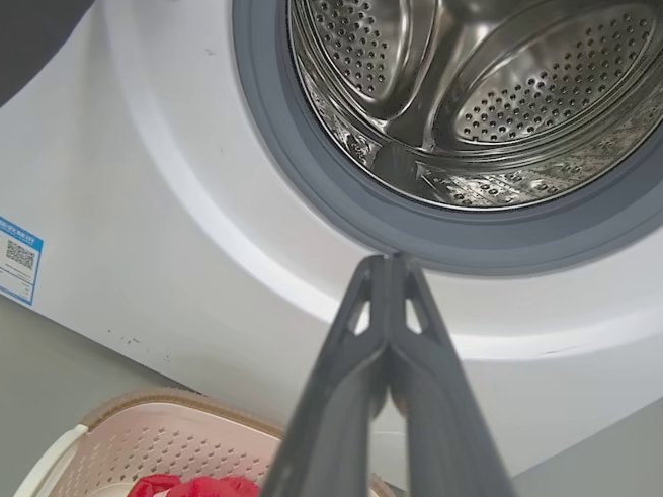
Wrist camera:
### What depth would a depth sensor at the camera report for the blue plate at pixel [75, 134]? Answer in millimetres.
Not visible.

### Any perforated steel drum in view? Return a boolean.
True

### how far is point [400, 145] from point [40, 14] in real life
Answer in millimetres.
546

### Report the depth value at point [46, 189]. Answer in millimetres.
434

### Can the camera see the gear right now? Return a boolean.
False

